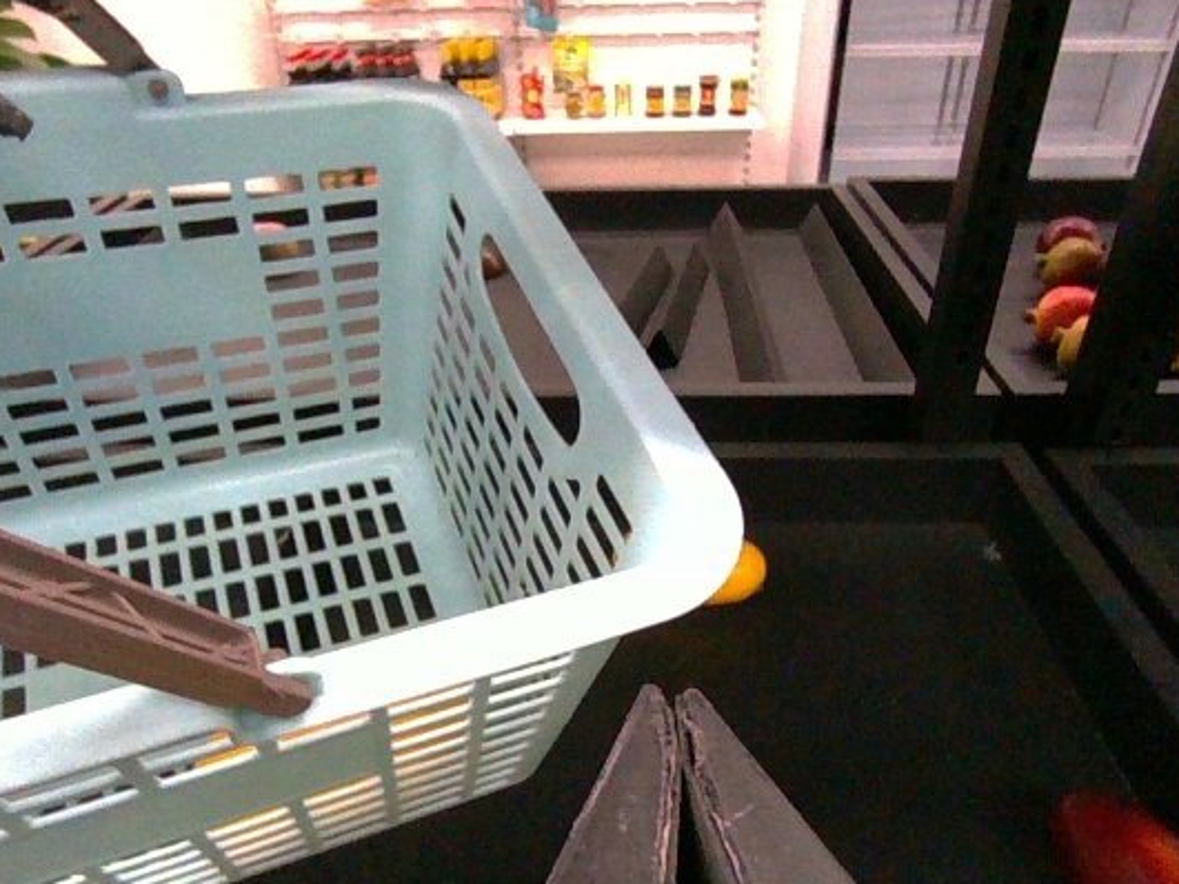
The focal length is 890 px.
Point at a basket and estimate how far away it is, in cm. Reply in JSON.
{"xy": [200, 349], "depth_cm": 40.9}
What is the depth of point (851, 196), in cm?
132.8
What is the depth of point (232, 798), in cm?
23.3
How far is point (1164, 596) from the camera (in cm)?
60.5
